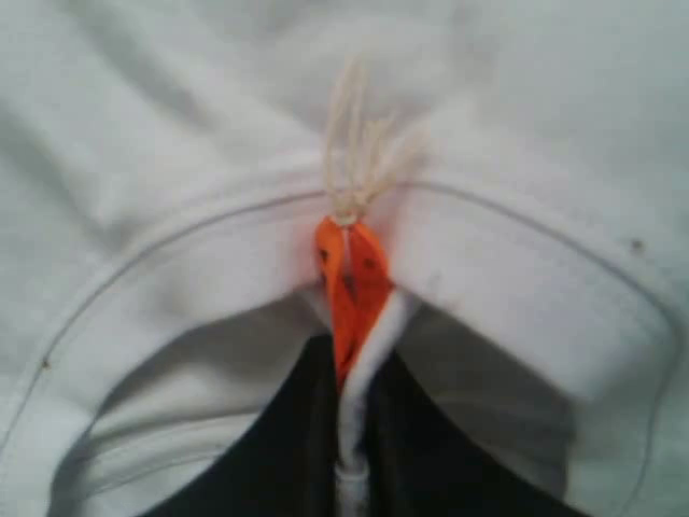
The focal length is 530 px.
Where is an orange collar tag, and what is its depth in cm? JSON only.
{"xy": [355, 302], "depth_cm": 10.7}
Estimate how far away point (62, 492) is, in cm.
13.8
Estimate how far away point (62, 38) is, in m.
0.105
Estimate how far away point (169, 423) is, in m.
0.131
